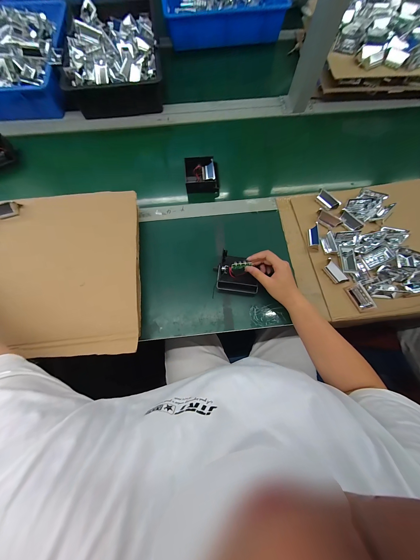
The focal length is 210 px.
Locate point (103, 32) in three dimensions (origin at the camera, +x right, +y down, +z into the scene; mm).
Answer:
(-309, -716, 593)

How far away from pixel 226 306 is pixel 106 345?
25.7cm

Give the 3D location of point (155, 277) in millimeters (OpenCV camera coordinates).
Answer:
(-133, -6, 504)

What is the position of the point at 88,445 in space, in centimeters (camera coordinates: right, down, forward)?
(-12.1, 16.5, 20.4)

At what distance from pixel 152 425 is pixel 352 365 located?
1.206ft

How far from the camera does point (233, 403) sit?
0.913ft

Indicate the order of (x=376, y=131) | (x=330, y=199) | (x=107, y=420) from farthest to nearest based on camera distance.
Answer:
(x=376, y=131) > (x=330, y=199) > (x=107, y=420)

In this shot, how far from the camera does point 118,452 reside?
0.20 metres

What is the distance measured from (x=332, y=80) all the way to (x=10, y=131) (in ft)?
3.50

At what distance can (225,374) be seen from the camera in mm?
335

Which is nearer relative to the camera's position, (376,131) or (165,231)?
(165,231)

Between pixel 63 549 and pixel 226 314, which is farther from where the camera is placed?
pixel 226 314

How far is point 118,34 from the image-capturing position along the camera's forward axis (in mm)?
597

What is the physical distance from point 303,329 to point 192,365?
12.68 inches

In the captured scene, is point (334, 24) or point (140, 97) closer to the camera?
point (334, 24)

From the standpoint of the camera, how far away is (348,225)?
0.53 meters

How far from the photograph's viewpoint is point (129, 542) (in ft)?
0.48

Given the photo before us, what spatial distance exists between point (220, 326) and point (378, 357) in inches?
35.44

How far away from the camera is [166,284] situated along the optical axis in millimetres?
500

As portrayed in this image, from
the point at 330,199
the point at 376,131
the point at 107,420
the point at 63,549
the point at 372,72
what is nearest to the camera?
the point at 63,549

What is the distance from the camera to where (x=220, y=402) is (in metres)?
0.28

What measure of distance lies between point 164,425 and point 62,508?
0.331 ft

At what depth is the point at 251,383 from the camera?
1.012ft
